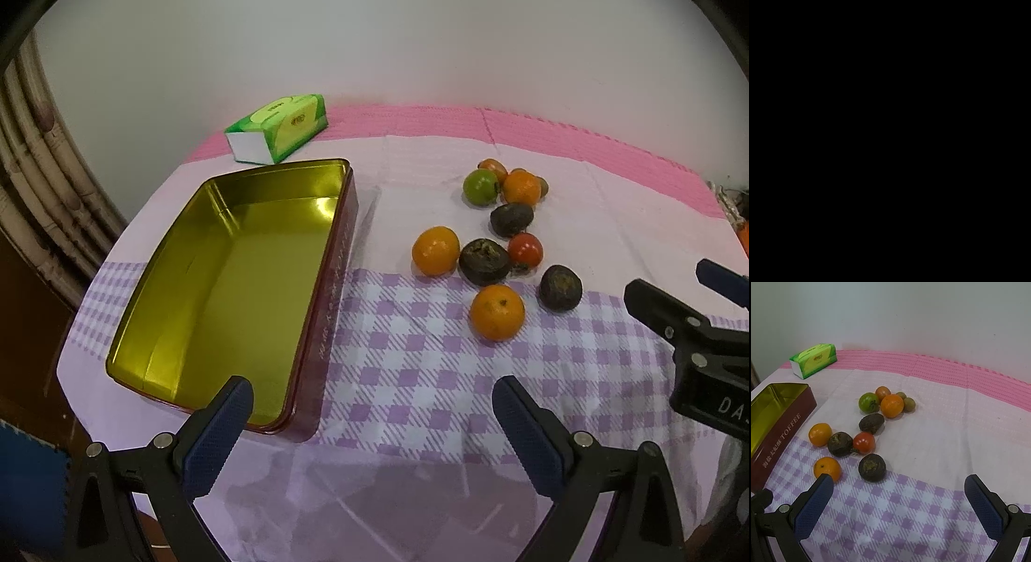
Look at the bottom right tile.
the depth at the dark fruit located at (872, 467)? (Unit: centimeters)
Roughly 18.7 cm
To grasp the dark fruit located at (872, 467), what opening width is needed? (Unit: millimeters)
Roughly 35 mm
